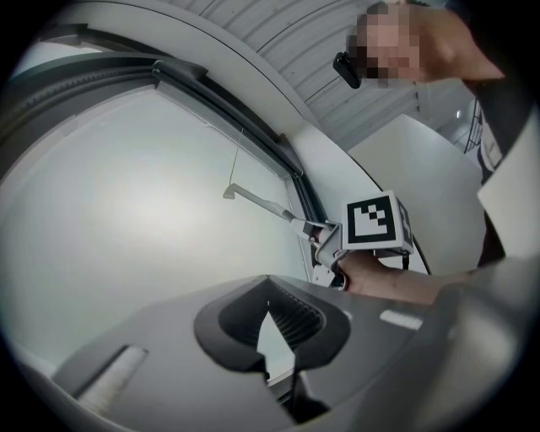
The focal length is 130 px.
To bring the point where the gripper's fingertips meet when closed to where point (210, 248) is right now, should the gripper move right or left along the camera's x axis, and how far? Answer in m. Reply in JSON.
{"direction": "left", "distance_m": 0.113}

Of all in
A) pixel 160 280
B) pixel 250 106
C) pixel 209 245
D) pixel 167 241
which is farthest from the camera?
pixel 250 106

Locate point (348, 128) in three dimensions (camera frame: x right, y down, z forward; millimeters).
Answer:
(978, -1126, 1291)

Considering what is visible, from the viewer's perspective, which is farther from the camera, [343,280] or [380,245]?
[343,280]

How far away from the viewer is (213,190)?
0.275 meters

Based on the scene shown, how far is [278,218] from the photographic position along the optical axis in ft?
1.413

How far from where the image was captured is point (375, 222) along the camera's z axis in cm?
10.8

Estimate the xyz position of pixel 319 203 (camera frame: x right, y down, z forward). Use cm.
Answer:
(20.9, -5.7, 53.3)

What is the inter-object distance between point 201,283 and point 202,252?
50 mm

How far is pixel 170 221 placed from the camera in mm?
171

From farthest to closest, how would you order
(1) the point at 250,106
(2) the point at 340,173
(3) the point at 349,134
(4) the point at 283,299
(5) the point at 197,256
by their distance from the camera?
(3) the point at 349,134, (1) the point at 250,106, (2) the point at 340,173, (5) the point at 197,256, (4) the point at 283,299

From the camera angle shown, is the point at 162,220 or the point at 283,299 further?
the point at 162,220

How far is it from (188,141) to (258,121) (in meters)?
0.920

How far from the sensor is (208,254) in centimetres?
19.7

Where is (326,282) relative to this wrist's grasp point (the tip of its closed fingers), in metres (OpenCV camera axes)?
(0.065, 0.033, 0.039)

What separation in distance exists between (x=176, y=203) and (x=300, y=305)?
0.770 feet

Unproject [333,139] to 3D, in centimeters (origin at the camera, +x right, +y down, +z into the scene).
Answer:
(81.2, -100.7, 141.6)

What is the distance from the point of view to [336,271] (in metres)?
0.141

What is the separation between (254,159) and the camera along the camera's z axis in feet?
1.744

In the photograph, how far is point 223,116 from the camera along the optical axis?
36.6cm

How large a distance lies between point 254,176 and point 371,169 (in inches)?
19.34

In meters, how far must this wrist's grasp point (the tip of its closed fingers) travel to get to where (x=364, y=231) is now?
0.096

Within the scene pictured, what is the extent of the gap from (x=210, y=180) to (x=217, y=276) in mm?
216

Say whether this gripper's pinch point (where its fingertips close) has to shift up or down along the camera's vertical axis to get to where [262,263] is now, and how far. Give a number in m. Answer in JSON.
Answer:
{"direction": "down", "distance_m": 0.053}

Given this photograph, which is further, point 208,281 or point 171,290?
point 208,281

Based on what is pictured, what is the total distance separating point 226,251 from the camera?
226 mm

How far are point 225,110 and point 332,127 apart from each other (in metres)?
1.491
